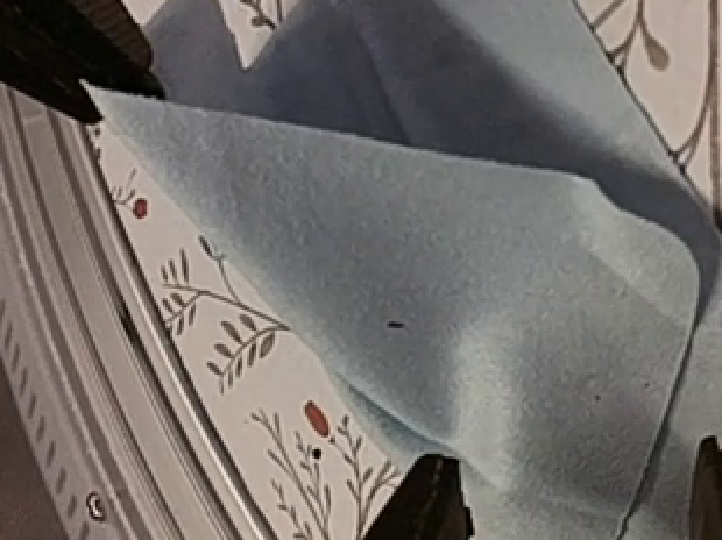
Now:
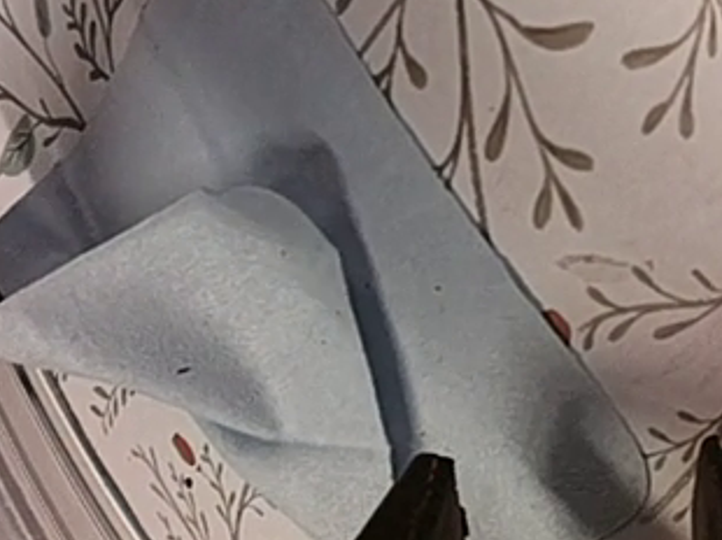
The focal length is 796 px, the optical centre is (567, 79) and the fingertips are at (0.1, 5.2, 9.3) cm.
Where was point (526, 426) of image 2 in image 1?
out of view
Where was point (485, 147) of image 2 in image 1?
out of view
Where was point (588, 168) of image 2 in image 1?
out of view
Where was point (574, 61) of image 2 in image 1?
out of view
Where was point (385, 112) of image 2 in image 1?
[617, 90]
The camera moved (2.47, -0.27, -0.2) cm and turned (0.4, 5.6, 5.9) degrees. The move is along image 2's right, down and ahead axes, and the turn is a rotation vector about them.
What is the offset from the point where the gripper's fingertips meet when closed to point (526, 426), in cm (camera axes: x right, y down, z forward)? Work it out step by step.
Match in image 1: out of view, so can't triangulate
Depth ≈ 10.8 cm
Right of the camera ≈ -0.6 cm
Down from the camera ≈ 5.0 cm
From the fingertips = (right, down, depth) − fingertips = (-0.6, 5.0, 10.8) − (0.1, 5.2, 9.3) = (-0.7, -0.2, 1.5) cm
Would closing now pinch that exact spot? maybe
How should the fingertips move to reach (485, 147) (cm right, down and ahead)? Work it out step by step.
Match in image 1: out of view, so can't triangulate
Depth ≈ 11.4 cm
Right of the camera = (x − centre x) × depth / focal length = (485 − 567) × 11.4 / 796 = -1.2 cm
Down from the camera = (y − centre y) × depth / focal length = (147 − 79) × 11.4 / 796 = 1.0 cm
From the fingertips = (right, down, depth) − fingertips = (-1.2, 1.0, 11.4) − (0.1, 5.2, 9.3) = (-1.3, -4.2, 2.1) cm
Would closing now pinch that exact spot? no
